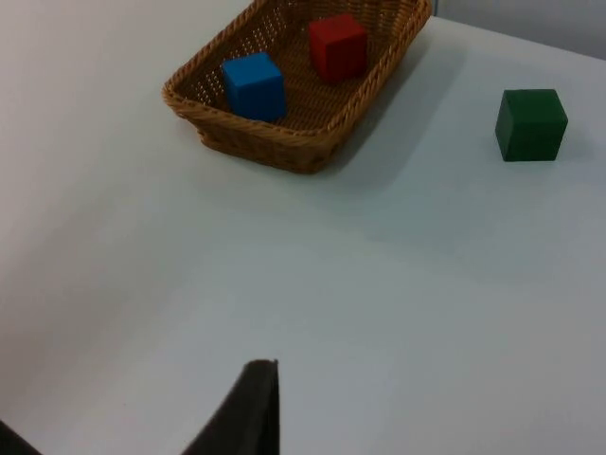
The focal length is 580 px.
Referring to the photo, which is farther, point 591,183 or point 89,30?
point 89,30

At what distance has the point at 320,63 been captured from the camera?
0.63m

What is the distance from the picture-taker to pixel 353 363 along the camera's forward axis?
1.401ft

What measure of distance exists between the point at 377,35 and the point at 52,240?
1.421 feet

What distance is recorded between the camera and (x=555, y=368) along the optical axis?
416 mm

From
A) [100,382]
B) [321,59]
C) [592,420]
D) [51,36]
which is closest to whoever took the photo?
[592,420]

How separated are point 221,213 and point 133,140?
0.15 m

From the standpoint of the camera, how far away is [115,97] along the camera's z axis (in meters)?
0.67

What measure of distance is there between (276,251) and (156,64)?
339 millimetres

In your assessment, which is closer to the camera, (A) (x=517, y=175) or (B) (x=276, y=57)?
(A) (x=517, y=175)

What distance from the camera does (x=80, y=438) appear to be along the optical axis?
0.40 m

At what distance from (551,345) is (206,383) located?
25.4cm

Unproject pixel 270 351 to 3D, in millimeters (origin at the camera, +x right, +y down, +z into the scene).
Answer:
(-24, 81, 437)

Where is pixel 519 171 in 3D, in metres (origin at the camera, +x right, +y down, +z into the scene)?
(0.206, -0.069, 0.550)

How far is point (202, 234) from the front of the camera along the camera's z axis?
0.52 meters

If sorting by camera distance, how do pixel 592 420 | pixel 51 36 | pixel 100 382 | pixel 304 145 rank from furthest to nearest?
1. pixel 51 36
2. pixel 304 145
3. pixel 100 382
4. pixel 592 420

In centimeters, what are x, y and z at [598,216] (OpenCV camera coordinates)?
(25.8, -2.4, 50.8)

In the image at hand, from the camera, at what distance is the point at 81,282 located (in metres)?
0.49

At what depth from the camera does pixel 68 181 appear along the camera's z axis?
1.887ft

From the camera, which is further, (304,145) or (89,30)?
(89,30)

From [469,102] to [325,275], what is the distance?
10.92 inches

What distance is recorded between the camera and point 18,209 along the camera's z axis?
0.55m

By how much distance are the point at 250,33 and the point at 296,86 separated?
3.17 inches
